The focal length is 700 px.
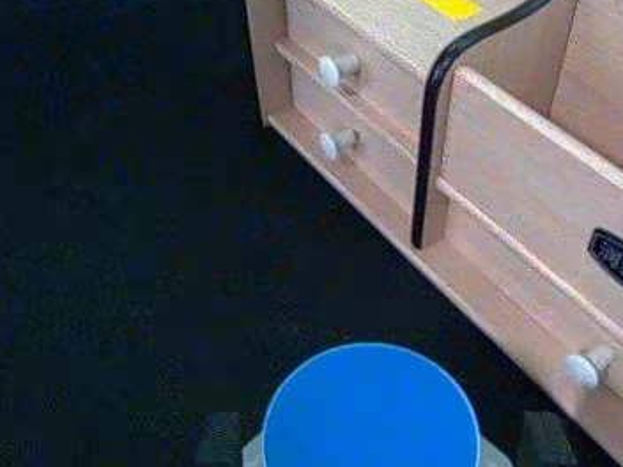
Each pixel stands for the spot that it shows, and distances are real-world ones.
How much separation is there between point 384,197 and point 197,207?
0.081 m

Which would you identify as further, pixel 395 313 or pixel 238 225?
pixel 238 225

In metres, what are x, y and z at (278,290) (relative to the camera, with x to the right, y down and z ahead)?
(-0.012, 0.022, 0.273)

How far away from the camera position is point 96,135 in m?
0.341

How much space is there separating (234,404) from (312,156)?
0.402 feet

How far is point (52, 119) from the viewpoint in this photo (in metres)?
0.350

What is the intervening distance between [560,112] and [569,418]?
0.113 meters

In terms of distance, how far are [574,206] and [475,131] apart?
4.1 cm

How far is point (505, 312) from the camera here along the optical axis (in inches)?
9.95

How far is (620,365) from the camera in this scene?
0.709 feet

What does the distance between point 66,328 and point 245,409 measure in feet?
0.256

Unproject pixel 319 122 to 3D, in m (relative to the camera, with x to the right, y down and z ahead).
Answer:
(0.004, -0.051, 0.321)

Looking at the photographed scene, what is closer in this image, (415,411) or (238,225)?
(415,411)

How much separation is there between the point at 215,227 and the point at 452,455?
0.161m

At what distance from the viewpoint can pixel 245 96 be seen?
358 millimetres

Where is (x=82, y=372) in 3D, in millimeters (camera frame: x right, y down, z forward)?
(-81, 49, 254)

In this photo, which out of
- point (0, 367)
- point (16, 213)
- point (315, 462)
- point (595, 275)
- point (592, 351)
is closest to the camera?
point (315, 462)

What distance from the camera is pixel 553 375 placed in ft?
0.770

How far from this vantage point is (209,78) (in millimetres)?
370

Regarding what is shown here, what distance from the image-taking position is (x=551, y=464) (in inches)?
5.63

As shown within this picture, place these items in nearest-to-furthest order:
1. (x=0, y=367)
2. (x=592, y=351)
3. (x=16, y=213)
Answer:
(x=592, y=351), (x=0, y=367), (x=16, y=213)

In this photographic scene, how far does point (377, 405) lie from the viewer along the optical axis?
0.177 metres

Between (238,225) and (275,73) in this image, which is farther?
(275,73)
